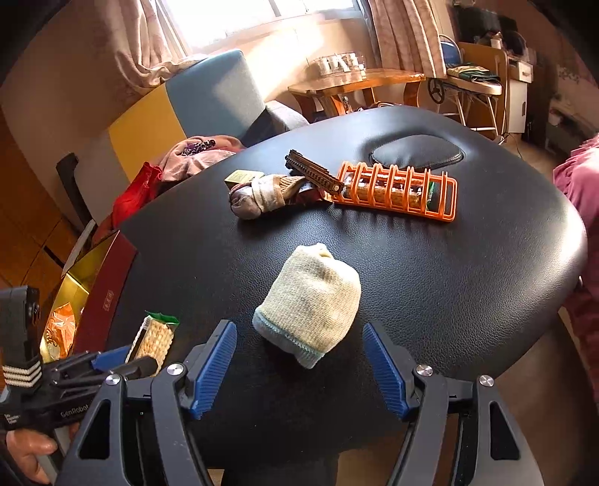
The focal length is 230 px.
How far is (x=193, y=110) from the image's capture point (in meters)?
0.776

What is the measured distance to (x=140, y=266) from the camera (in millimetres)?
319

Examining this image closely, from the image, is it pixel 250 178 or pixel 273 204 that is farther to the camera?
pixel 250 178

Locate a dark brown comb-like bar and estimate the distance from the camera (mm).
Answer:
(313, 174), 247 mm

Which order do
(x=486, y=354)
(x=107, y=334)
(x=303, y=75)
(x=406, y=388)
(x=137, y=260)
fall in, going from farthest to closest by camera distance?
1. (x=303, y=75)
2. (x=137, y=260)
3. (x=107, y=334)
4. (x=486, y=354)
5. (x=406, y=388)

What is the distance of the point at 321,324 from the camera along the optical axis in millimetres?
133

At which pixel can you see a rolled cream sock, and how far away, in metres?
(309,303), 0.138 metres

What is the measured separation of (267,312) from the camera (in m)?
0.153

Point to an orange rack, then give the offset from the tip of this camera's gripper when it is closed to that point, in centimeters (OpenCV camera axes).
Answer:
[397,193], offset (9.6, -10.5, 7.7)

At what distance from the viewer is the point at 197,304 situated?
8.92 inches

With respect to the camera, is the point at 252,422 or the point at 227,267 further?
the point at 227,267

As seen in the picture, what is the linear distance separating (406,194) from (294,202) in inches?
5.12

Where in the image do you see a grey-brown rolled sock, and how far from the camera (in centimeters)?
[261,194], 25.8 centimeters

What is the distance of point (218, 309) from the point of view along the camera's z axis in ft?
0.700

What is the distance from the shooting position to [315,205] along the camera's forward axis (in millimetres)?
269

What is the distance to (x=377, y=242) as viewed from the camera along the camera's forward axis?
0.674 feet

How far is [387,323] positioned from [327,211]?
14.6 cm

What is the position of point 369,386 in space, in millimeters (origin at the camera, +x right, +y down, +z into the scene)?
(47, 83, 133)

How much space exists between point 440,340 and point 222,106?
1.078 metres

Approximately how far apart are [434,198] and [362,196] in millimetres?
83

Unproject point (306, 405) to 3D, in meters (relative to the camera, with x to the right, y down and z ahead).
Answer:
(0.005, 0.099, 0.137)
